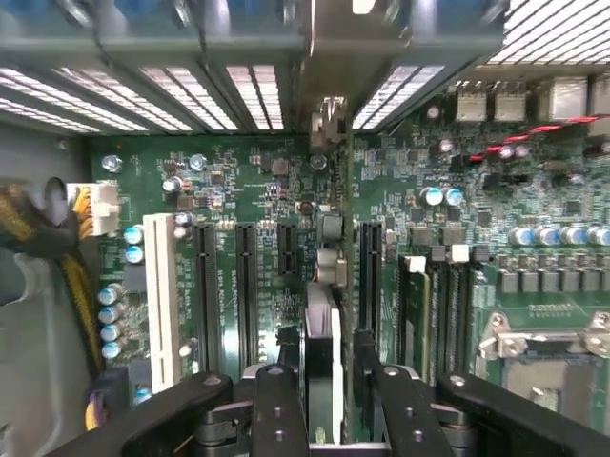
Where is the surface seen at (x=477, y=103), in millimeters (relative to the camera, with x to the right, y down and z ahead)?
(78, -58, 167)

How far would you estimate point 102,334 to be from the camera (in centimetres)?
18.2

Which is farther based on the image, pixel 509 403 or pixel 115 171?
pixel 115 171

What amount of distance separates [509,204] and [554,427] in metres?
0.131

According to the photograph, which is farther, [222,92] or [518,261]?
[518,261]

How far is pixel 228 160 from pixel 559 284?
177 millimetres

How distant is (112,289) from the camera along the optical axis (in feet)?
0.595

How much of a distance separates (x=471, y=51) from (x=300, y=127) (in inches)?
3.68

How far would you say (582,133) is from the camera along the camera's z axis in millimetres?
162

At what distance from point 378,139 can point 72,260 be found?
5.95 inches

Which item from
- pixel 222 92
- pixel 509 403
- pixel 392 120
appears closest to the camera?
pixel 509 403

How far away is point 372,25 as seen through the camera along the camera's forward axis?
2.97 inches

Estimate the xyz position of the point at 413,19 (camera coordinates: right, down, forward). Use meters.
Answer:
(0.022, -0.043, 0.074)

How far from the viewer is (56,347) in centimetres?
16.5

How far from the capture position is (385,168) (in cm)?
18.5

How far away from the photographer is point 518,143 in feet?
0.591

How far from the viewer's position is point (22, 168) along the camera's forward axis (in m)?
0.144

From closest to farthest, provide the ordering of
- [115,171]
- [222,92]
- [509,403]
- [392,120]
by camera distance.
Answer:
1. [509,403]
2. [222,92]
3. [392,120]
4. [115,171]

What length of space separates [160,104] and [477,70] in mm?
125

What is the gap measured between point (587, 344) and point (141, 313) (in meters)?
0.230

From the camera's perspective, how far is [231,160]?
18.2 cm

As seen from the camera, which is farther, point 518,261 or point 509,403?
point 518,261

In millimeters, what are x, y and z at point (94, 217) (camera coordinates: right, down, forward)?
(-91, -7, 162)
